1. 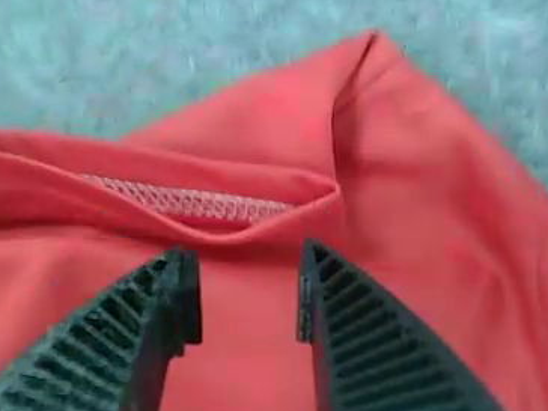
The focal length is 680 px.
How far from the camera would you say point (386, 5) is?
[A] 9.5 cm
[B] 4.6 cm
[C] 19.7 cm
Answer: [C]
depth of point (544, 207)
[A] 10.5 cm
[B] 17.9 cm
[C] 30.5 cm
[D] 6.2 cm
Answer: [B]
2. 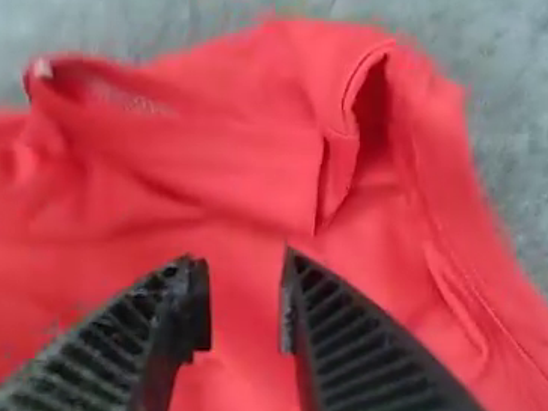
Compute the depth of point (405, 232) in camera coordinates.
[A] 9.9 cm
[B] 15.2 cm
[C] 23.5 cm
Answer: [C]
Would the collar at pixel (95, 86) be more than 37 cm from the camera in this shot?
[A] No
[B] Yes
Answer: [A]
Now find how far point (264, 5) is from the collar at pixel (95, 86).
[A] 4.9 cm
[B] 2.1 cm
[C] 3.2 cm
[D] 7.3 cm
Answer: [D]
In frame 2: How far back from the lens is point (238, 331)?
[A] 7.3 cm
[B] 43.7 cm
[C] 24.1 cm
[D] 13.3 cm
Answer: [C]
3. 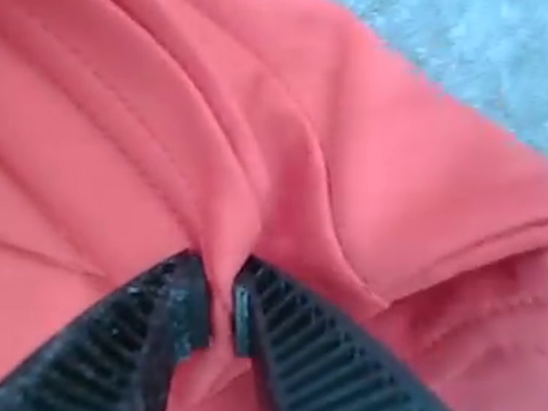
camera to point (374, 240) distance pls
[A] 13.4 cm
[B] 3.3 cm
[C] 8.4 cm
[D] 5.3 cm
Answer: [A]
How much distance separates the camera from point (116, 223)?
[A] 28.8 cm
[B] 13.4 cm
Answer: [B]
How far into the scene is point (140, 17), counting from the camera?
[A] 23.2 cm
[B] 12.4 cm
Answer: [B]
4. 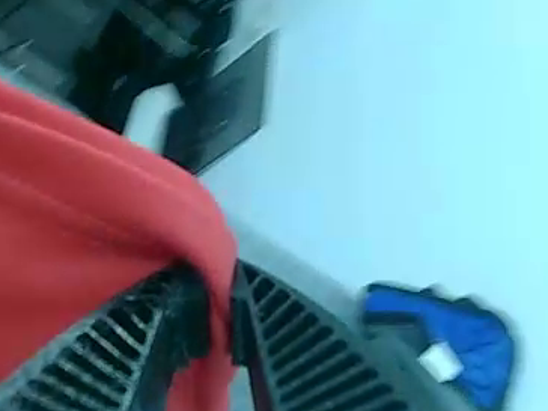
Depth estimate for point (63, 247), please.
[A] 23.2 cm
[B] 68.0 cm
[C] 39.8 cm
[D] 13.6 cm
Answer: [D]
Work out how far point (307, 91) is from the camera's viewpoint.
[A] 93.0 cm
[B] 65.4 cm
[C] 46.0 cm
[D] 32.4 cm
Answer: [A]
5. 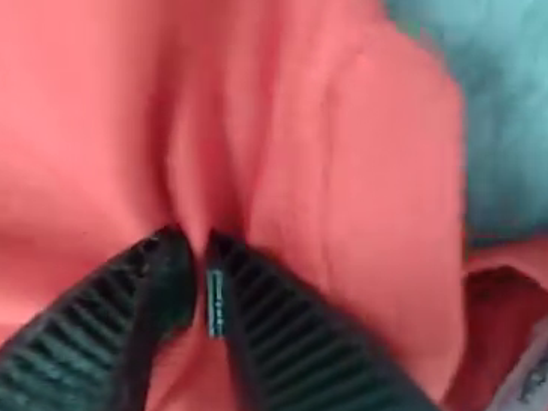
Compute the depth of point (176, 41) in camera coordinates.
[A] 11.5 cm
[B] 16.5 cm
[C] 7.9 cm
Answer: [A]
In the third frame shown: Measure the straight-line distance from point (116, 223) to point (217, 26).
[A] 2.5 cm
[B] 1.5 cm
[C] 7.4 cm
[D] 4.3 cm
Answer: [D]
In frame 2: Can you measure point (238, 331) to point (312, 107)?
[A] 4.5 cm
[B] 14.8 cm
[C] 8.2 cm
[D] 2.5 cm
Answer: [C]
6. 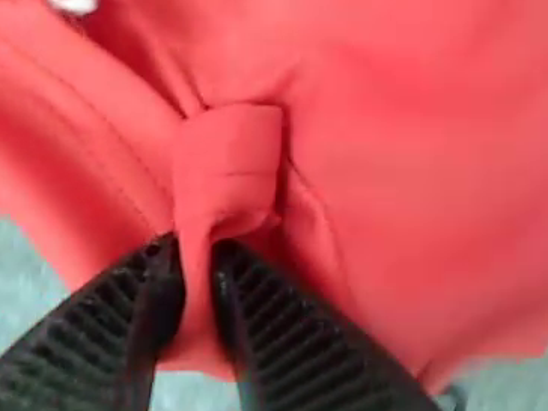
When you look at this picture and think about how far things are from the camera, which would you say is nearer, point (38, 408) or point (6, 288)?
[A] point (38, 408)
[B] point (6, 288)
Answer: [A]
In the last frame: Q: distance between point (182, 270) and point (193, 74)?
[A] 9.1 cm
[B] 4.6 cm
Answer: [B]
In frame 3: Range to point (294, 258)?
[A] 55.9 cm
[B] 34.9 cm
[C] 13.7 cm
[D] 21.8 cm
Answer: [C]
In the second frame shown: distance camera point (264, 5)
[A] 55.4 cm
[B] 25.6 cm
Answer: [B]
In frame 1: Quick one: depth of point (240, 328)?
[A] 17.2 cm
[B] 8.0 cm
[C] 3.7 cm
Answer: [A]
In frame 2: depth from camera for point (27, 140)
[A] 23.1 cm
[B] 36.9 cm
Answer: [A]
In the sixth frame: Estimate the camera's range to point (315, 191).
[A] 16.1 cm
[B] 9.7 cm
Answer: [A]
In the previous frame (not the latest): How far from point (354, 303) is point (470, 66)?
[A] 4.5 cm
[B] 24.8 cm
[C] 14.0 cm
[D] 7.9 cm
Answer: [A]
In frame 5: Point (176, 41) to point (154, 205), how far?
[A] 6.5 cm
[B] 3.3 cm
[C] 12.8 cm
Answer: [B]
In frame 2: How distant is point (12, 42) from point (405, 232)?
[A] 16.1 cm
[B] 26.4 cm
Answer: [A]
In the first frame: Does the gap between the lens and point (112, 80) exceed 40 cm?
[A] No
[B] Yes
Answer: [A]
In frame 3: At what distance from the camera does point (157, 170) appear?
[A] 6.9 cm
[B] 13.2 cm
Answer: [B]
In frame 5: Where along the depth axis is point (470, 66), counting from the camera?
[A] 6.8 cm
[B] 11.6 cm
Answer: [B]
